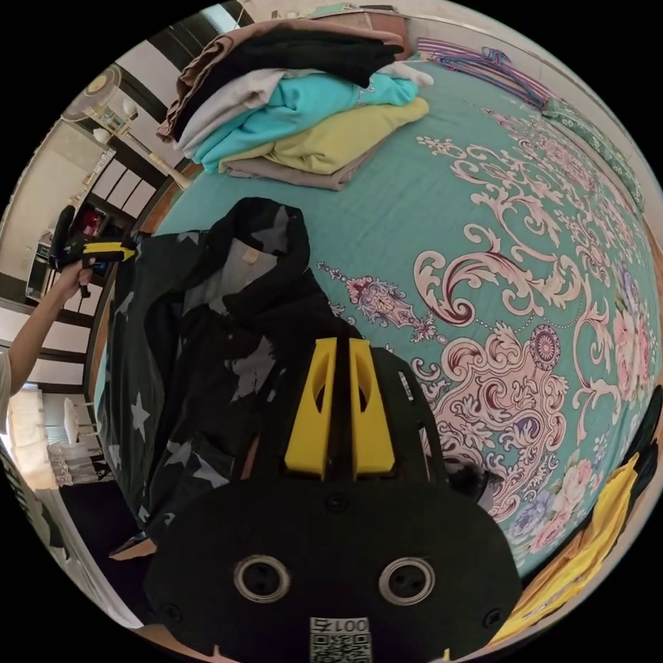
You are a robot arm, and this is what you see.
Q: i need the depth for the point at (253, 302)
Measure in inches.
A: 8.5 inches.
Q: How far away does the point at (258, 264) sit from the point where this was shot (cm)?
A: 25.6 centimeters.
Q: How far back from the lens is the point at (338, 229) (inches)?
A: 9.6 inches.
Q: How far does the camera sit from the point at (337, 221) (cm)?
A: 24.6 centimeters.
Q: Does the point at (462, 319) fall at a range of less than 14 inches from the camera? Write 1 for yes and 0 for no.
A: 1
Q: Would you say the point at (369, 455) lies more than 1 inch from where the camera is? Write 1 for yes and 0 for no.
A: 1
